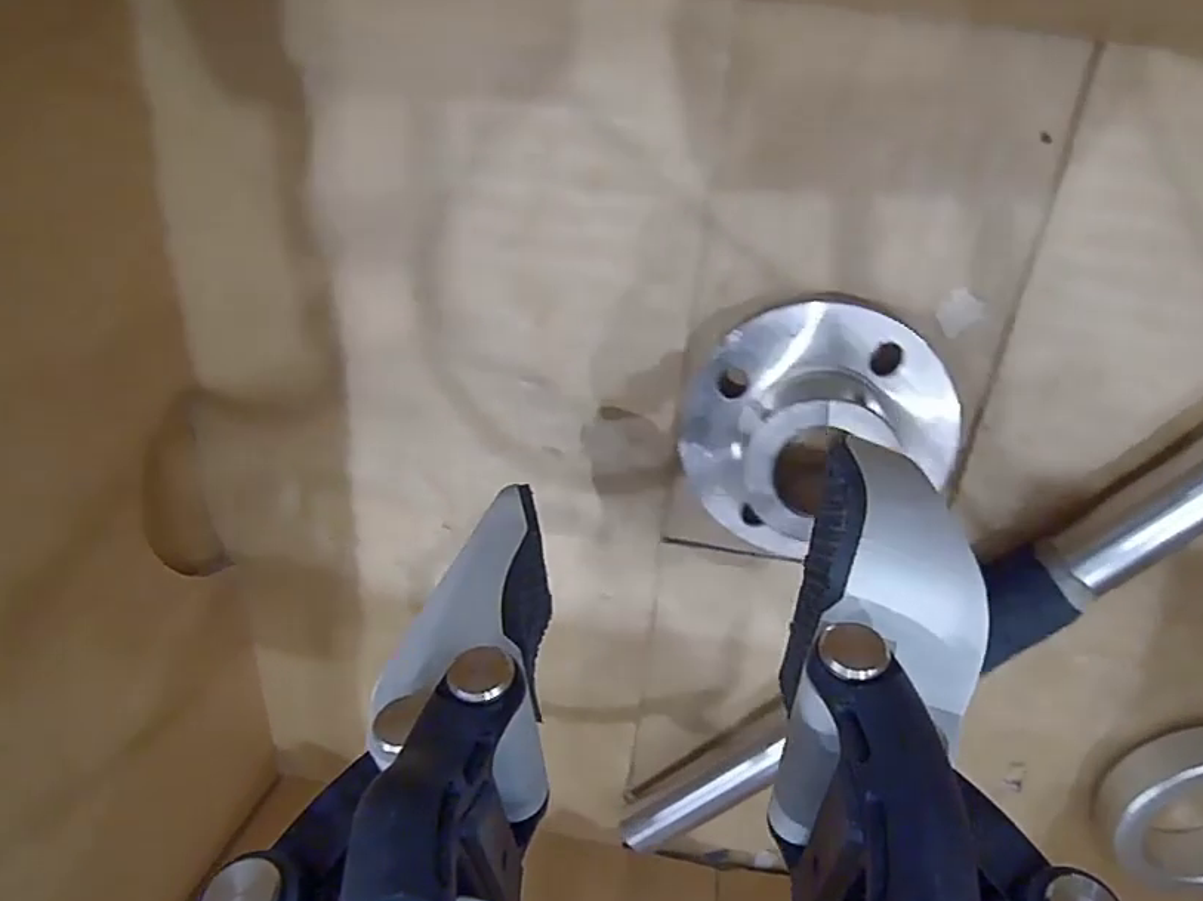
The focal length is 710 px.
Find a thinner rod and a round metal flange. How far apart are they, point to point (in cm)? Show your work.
Thinner rod: pixel (694, 802), depth ~ 19.8 cm
Round metal flange: pixel (805, 335), depth ~ 14.2 cm
Offset in the image plane ~ 12.0 cm
Depth offset = 19.8 - 14.2 = 5.6 cm
Distance = sqrt(offset in the image plane**2 + depth offset**2) = sqrt(12.0**2 + 5.6**2) = 13.2 cm
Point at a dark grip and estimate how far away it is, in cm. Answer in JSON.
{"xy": [1033, 607], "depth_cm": 15.2}
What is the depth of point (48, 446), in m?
0.139
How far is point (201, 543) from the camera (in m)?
0.182
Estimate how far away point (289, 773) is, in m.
0.226
